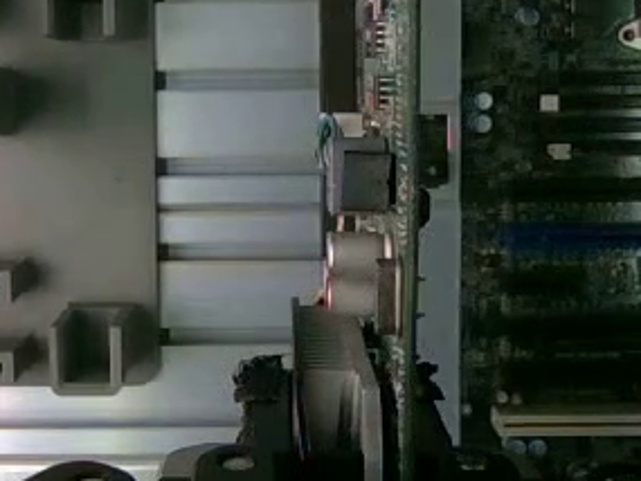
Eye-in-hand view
### Please give distance of the spot at pixel x=7, y=37 from the spot at pixel x=405, y=407. Use cm.
32.5

### Depth reading at the spot at pixel x=639, y=324 in cm?
40.5

### Calculate the distance from the spot at pixel x=212, y=192 to the spot at pixel x=639, y=324. Use cm.
20.1

### what is distance between the spot at pixel x=453, y=25 and the spot at pixel x=345, y=248
Use cm.
10.6

### The spot at pixel x=212, y=192 is how far from the camera in cm?
40.8

### Looking at this photo, what's the depth of the spot at pixel x=592, y=88 in cm?
38.4

### Camera distance of the spot at pixel x=453, y=25 in cm?
23.3

